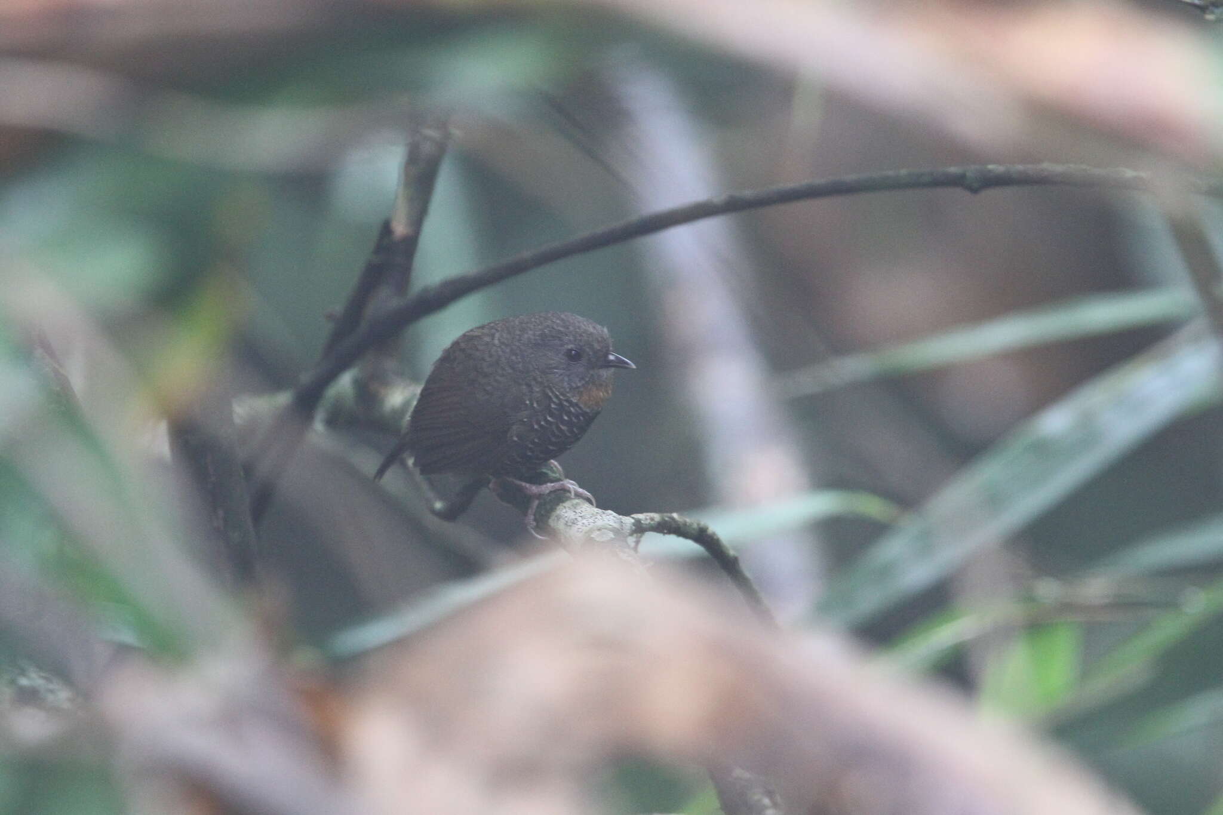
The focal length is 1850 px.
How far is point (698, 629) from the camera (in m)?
0.342
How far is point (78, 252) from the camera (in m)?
0.433
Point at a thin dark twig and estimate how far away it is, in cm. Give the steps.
Location: (361, 301)
Endpoints: (255, 520), (445, 121)
Size in the image = sqrt((445 - 255)^2 + (520 - 121)^2) = 442 px
True size ≈ 12.6 cm
Depth = focal length * true size / size in the image = 1850 * 12.6 / 442 = 52.7 cm
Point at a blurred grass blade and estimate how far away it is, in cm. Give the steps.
Location: (998, 337)
Endpoints: (778, 385), (1192, 297)
Size in the image = sqrt((1192 - 778)^2 + (385 - 297)^2) = 423 px
True size ≈ 18.5 cm
Depth = focal length * true size / size in the image = 1850 * 18.5 / 423 = 80.9 cm
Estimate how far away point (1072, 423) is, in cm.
70.7
